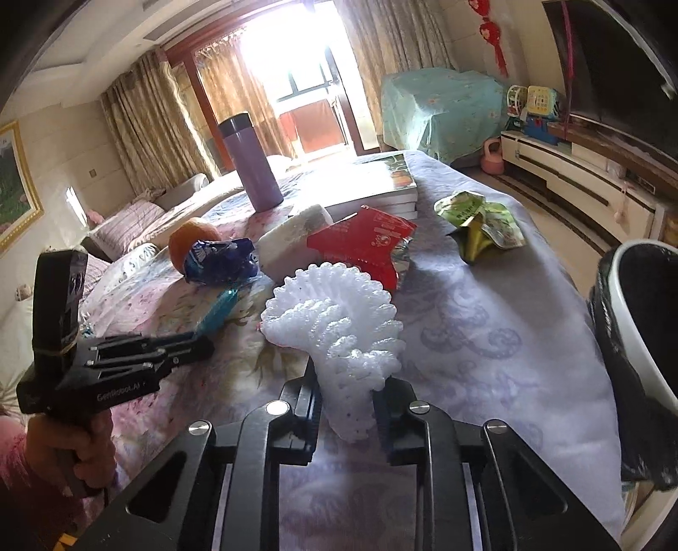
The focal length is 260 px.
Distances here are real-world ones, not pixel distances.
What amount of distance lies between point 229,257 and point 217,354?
11.0cm

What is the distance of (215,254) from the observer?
262 mm

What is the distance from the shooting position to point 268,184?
422 millimetres

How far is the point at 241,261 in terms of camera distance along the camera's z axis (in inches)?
10.03

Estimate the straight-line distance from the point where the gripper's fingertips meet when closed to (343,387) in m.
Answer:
0.036

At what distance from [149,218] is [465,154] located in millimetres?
2483

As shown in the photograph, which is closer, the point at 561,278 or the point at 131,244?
the point at 561,278

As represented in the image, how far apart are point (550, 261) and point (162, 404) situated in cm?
33.5

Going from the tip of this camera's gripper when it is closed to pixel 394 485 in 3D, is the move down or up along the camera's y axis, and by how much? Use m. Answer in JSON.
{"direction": "down", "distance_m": 0.052}

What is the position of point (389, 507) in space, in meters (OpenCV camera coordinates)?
(0.020, 0.097, 0.086)

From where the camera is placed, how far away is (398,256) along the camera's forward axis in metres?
0.189

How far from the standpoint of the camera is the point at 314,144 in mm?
3132

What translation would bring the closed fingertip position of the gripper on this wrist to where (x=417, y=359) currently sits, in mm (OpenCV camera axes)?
(39, 1, 8)

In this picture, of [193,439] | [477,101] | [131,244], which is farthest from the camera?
[131,244]

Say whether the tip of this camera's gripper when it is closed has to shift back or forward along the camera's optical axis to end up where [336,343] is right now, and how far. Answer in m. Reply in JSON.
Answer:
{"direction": "back", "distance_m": 0.027}

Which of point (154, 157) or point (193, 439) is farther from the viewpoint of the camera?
point (154, 157)

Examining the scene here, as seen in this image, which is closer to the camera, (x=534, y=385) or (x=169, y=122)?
(x=534, y=385)

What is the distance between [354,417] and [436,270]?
0.415ft

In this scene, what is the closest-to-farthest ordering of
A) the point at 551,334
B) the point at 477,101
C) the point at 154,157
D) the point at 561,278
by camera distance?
the point at 551,334 < the point at 561,278 < the point at 477,101 < the point at 154,157

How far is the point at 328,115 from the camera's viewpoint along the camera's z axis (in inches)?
113.16

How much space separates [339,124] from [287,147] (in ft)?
2.480

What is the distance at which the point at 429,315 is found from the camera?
0.157 meters

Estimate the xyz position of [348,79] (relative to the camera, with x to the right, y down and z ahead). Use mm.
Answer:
(30, -1887, 1777)

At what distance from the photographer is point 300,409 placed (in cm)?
7.8

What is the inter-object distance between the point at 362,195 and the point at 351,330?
214 mm

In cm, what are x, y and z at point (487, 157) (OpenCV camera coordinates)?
(91.5, -85.2, 133.4)

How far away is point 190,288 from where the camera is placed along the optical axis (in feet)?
1.027
